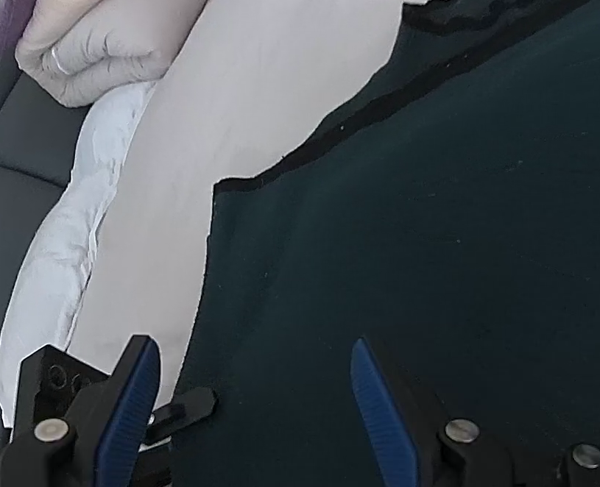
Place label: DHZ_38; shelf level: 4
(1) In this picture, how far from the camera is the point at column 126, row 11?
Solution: about 936 millimeters
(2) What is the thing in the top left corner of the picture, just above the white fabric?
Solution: It is a thick, rolled or folded bundle of soft beige-grey fabric.
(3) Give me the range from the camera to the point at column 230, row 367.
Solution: about 267 millimeters
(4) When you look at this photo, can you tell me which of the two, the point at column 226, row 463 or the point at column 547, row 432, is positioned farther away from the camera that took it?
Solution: the point at column 226, row 463
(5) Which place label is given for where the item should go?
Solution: DHZ_38
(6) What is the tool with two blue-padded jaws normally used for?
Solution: Gripping and picking things up
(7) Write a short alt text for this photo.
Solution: A gripper with blue-padded jaws reaches over a dark garment spread on a pale surface.
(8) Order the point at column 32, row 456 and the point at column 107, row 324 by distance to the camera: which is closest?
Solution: the point at column 32, row 456
